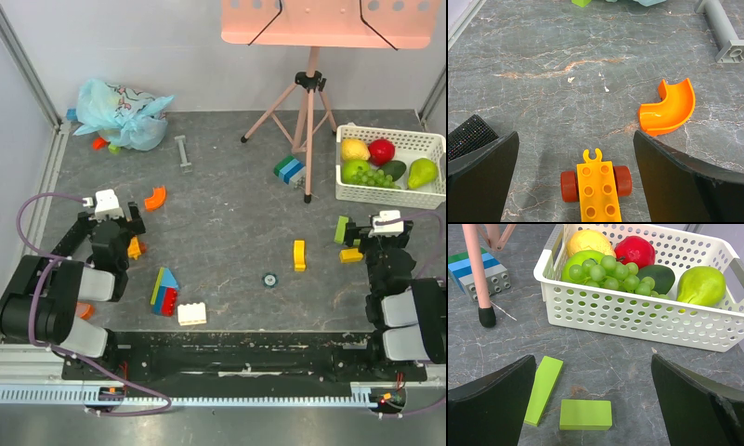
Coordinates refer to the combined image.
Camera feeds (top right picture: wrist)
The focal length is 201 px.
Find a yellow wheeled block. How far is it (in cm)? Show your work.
Location: (599, 187)
Opposite edges: (578, 188), (615, 184)
Span in the image = √((615 - 578)² + (188 - 184)²) = 37 px
True span ≈ 3.1 cm
Depth = focal length · true span / span in the image = 201 · 3.1 / 37 = 16.8 cm
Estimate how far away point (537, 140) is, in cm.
21.8
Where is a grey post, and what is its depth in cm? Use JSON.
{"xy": [724, 32], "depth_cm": 26.5}
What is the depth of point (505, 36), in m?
0.296
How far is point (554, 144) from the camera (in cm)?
21.5
